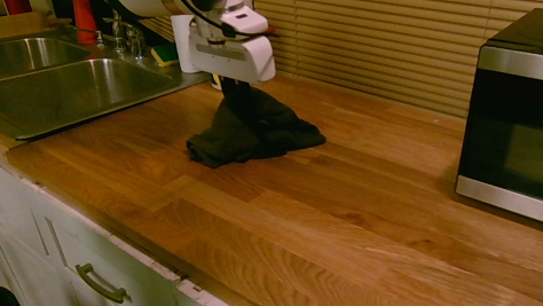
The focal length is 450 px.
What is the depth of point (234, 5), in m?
0.730
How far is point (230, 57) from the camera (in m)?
0.774
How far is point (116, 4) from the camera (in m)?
0.661
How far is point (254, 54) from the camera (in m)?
0.724
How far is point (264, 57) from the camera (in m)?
0.737
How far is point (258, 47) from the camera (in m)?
0.728
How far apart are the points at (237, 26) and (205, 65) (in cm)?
15.6
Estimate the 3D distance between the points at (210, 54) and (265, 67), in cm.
13.4
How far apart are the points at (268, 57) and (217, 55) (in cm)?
11.4
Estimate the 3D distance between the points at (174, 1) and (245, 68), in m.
0.160
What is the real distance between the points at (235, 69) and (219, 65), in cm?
4.6
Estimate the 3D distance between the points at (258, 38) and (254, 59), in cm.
3.7
